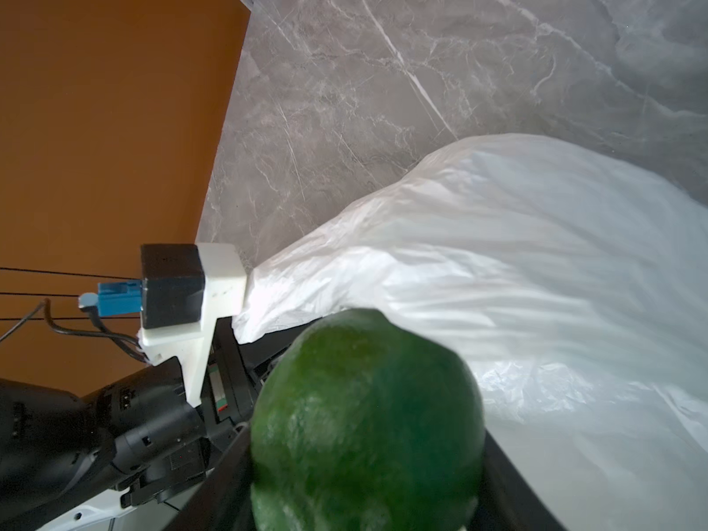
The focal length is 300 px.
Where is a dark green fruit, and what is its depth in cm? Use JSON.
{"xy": [367, 413], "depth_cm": 6.7}
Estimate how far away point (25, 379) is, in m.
0.50
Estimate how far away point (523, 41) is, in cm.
33.1
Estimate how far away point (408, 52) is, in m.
0.41
